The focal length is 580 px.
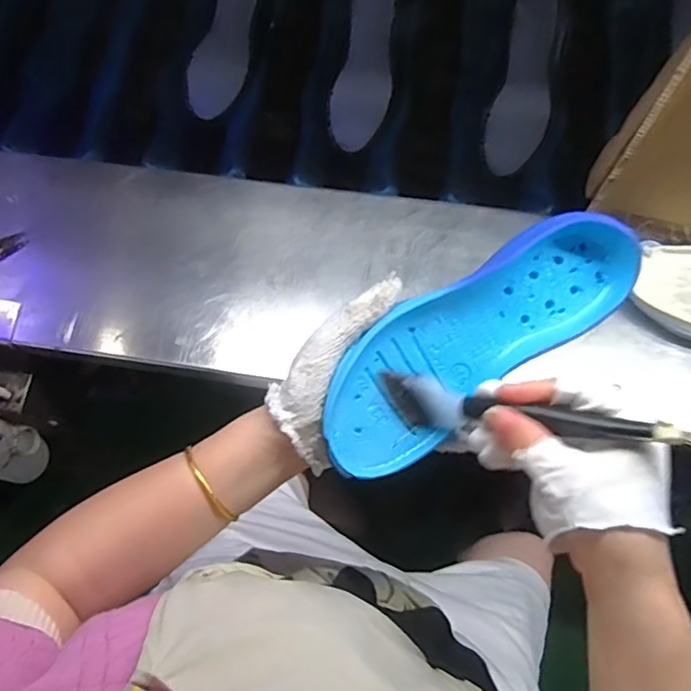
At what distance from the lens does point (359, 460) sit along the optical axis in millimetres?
368

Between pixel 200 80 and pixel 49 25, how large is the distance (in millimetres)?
279

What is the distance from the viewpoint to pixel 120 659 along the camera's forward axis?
24.6cm

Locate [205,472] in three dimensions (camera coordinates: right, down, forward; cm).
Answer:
(-9.3, 8.5, 37.2)

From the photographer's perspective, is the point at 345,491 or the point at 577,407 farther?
the point at 345,491

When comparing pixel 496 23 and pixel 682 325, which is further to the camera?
pixel 496 23

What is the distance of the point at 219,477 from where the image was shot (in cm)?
37.2

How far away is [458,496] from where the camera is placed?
1.022m

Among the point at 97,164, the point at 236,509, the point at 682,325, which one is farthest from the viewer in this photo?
the point at 97,164

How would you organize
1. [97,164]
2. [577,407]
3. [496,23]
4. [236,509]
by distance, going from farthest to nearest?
[496,23]
[97,164]
[236,509]
[577,407]

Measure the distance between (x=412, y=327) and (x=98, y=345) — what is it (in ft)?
1.308

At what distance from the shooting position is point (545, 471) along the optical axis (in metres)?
0.315

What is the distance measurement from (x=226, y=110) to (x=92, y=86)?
211 millimetres

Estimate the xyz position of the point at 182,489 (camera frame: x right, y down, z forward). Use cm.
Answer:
(-10.7, 9.5, 36.6)

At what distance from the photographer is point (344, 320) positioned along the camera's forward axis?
37.3 cm

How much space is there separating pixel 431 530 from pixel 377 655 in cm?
77.3

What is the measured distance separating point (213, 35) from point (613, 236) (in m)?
0.616

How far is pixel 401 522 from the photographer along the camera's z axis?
1.031 meters

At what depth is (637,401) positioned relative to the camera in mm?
605

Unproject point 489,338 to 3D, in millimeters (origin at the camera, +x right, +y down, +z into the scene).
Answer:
(93, -3, 390)

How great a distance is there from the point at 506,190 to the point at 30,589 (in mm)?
671

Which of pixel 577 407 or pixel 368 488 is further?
pixel 368 488

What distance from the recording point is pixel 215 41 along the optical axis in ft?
2.550
